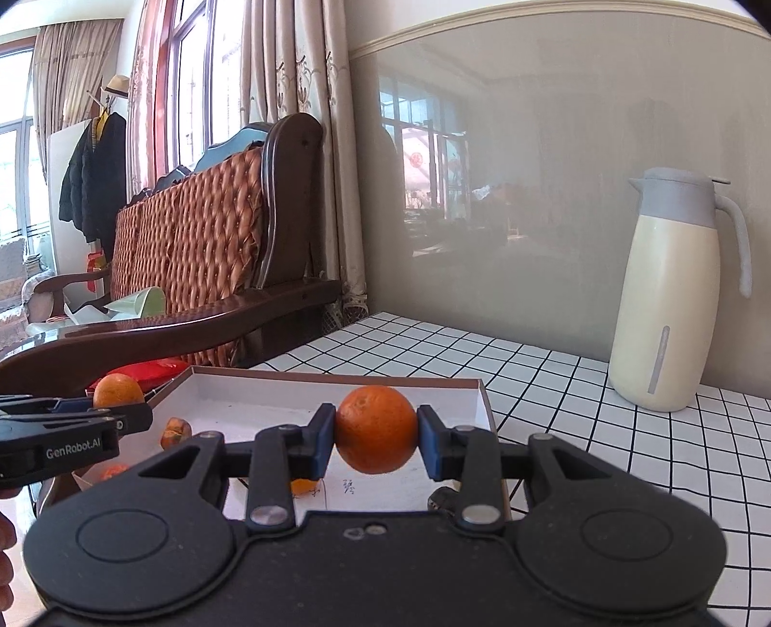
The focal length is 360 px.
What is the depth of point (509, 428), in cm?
33.6
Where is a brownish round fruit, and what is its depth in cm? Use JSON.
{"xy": [376, 423], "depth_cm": 12.4}
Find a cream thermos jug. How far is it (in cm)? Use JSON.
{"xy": [668, 312], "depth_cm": 28.7}
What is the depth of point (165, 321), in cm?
45.5
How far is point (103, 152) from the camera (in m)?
1.492
